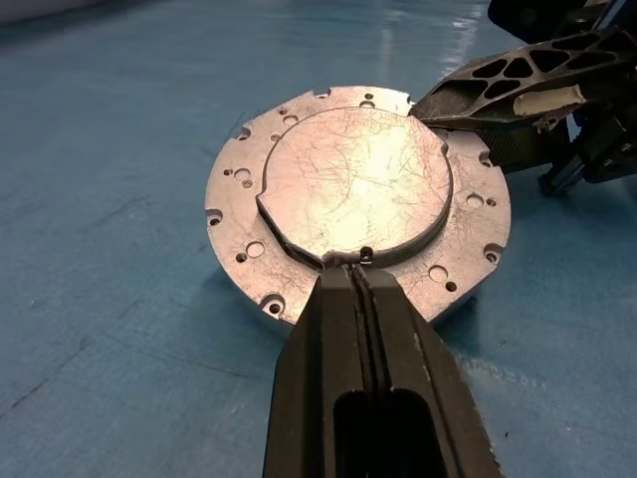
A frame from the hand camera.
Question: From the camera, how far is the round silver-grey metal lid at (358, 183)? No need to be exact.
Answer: It's about 12 centimetres away.

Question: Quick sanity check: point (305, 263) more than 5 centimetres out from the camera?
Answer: Yes

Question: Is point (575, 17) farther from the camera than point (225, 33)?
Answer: No

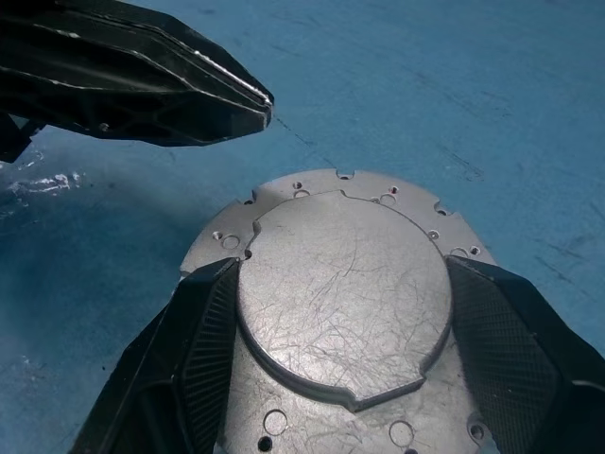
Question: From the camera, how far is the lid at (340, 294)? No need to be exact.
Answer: It's about 9 centimetres away.

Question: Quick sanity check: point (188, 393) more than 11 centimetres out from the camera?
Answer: No

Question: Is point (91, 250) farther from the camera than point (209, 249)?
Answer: Yes

